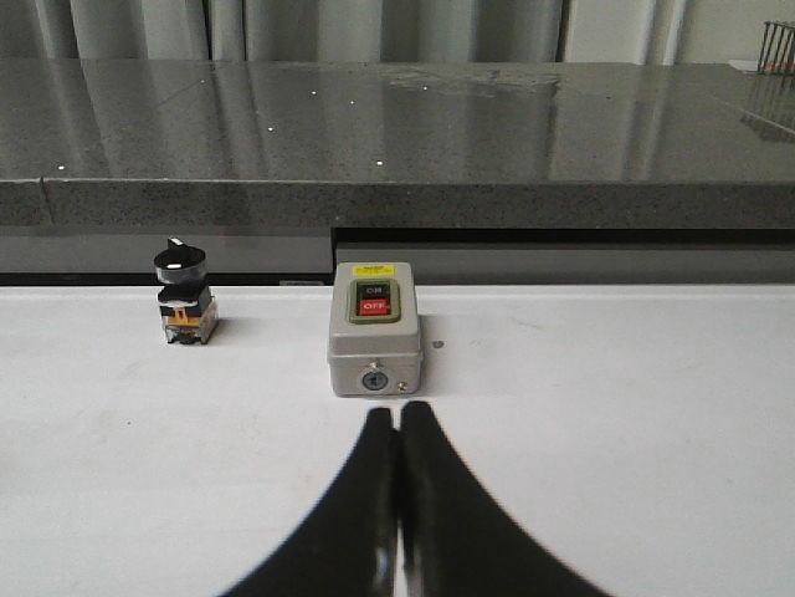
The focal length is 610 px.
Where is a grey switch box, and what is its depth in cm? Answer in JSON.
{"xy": [374, 328], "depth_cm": 38.0}
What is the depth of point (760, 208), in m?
0.487
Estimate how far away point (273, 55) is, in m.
1.072
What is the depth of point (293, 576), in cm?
6.3
